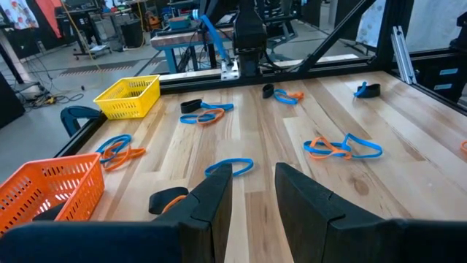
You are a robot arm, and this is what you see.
> Is the orange basket at pixel x=49, y=182 on the left or right of the gripper as seen in the photo?
Left
> What is the depth value of the orange basket at pixel x=49, y=182 (mm)?
Roughly 352 millimeters
> Would you say the end effector should go up or down, in its camera view, to point directly at the orange basket at pixel x=49, y=182?
Down
